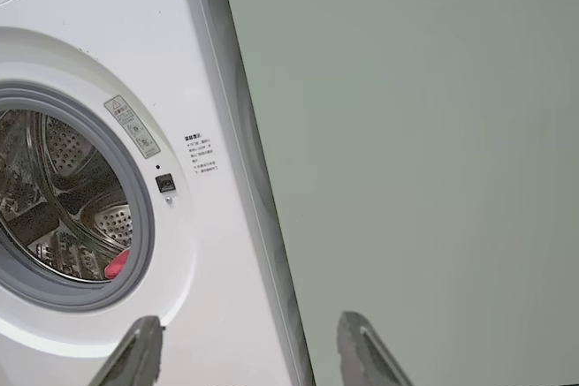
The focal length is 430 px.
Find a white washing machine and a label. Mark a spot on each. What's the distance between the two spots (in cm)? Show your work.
White washing machine: at (17, 68), depth ≈ 54.3 cm
Label: at (118, 108), depth ≈ 54.6 cm
Offset in the image plane ≈ 14.2 cm
Depth offset = 54.6 − 54.3 = 0.3 cm
Straight-line distance = √(offset in the image plane² + depth offset²) = √(14.2² + 0.3²) = 14.2 cm
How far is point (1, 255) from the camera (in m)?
0.720
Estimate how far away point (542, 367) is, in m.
0.621
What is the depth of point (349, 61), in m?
0.477
